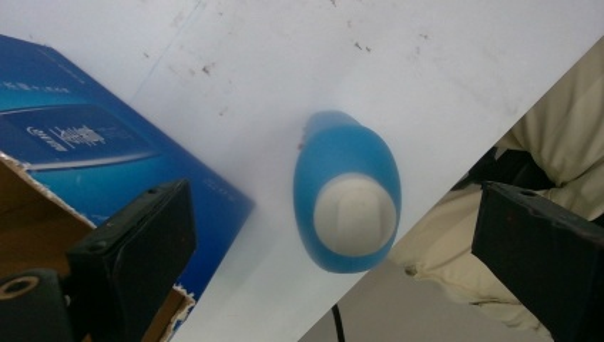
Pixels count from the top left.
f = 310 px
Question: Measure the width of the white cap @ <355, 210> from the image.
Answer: 3.1 centimetres

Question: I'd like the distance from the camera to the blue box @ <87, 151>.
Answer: 19.4 centimetres

